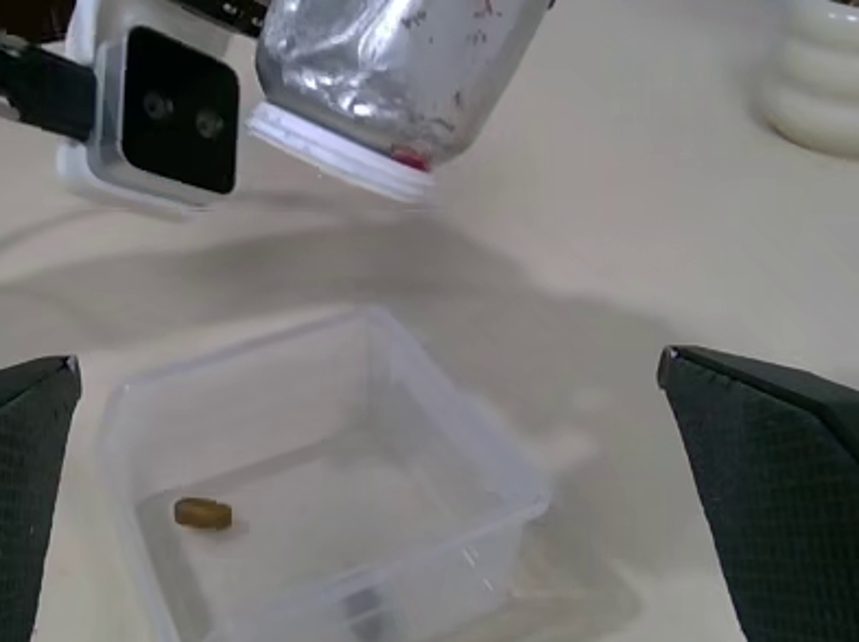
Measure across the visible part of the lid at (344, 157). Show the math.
Physical size ≈ 4.1 cm
Endpoints: (253, 117), (429, 195)
Size in pixels = √((429 − 253)² + (195 − 117)²) = 193 px
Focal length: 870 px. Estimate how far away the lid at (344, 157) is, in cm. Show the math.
Distance from the camera = focal length × physical size / size in pixels = 870 × 4.1 / 193 = 18.5 cm
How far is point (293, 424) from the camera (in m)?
0.320
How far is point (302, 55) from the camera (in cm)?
17.7
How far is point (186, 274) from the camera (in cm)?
42.0
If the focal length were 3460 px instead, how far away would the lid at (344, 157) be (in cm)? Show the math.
Distance from the camera = focal length × physical size / size in pixels = 3460 × 4.1 / 193 = 73.5 cm
